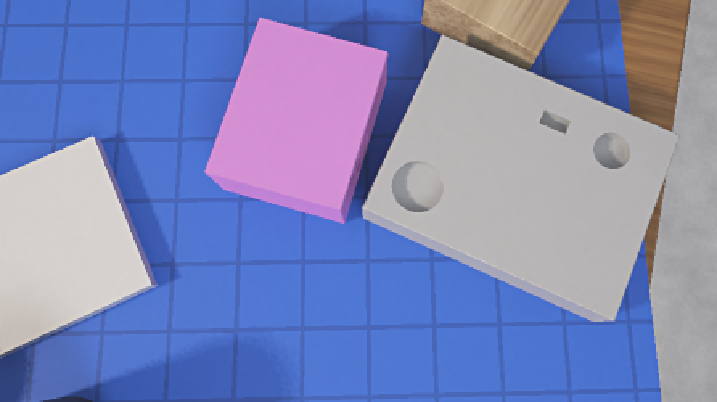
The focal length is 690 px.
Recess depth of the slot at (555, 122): 0.6 centimeters
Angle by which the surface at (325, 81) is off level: 0°
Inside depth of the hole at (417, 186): 0.5 centimeters
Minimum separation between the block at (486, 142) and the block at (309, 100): 0.8 centimeters
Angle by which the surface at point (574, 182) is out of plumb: 90°
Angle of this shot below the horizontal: 80°
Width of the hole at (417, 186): 2.2 centimeters
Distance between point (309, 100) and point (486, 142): 7.9 centimeters
